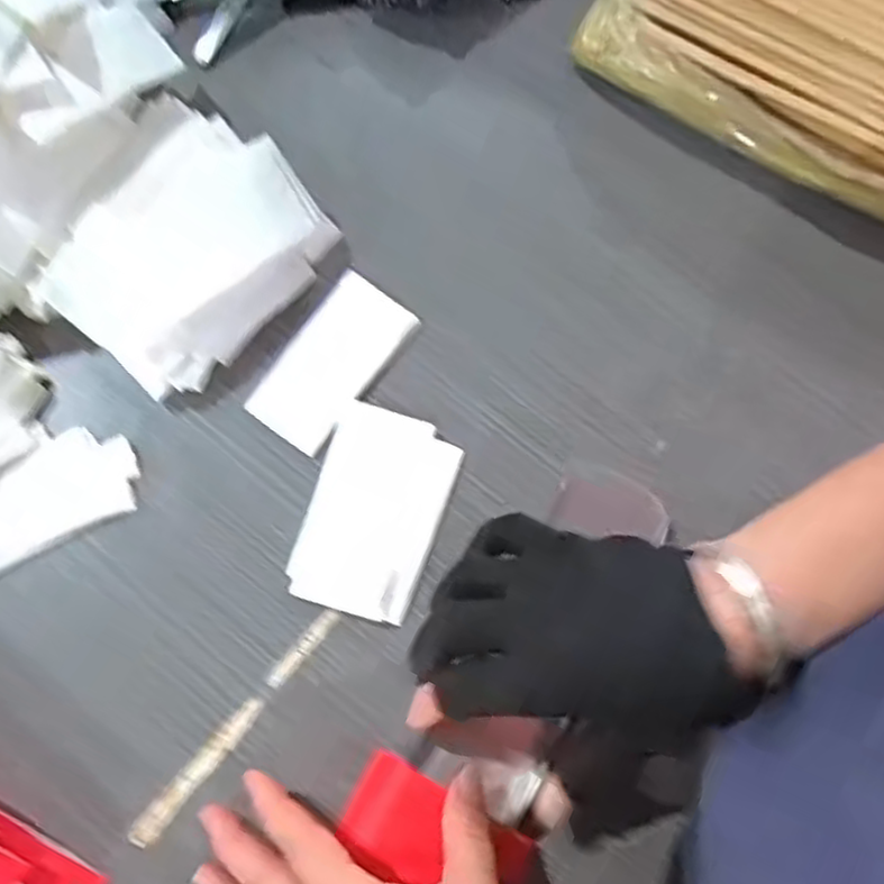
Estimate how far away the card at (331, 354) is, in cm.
40.6
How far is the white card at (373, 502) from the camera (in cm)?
39.1
